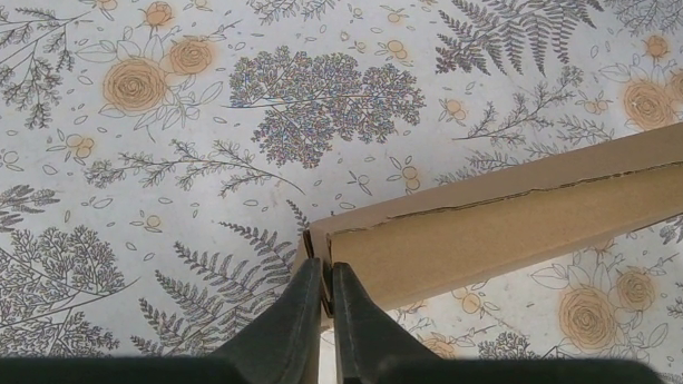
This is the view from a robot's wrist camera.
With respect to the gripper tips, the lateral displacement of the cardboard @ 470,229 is 1.9 inches right.
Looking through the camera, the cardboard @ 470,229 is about 6.5 inches away.
